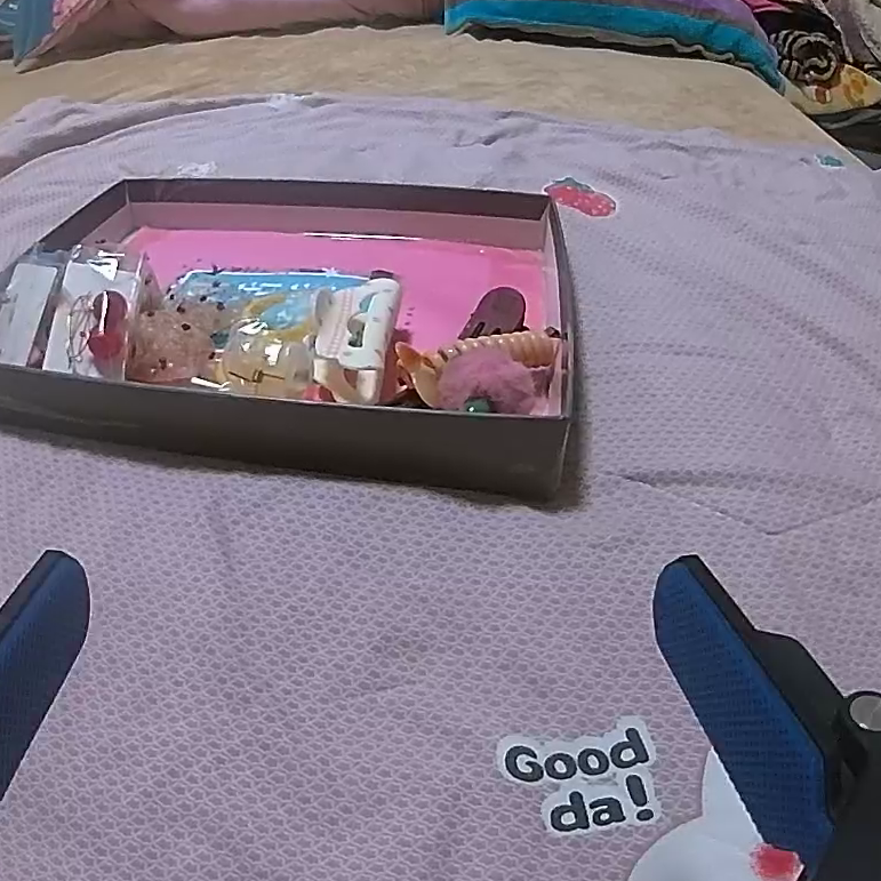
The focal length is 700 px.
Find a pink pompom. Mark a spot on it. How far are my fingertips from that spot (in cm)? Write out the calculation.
Where the fingertips would meet: pixel (377, 561), depth ≈ 12.9 cm
Pink pompom: pixel (494, 377), depth ≈ 27.4 cm
Forward = object depth - fingertip depth = 27.4 - 12.9 = 14.5 cm
Right of the fingertips ≈ 4.7 cm
Down from the fingertips ≈ -3.3 cm
Total distance = √(forward² + right² + down²) = √(14.5² + 4.7² + (-3.3)²) = 15.6 cm
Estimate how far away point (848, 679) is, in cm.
18.3
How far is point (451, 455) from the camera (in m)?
0.265
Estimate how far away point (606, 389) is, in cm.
31.8
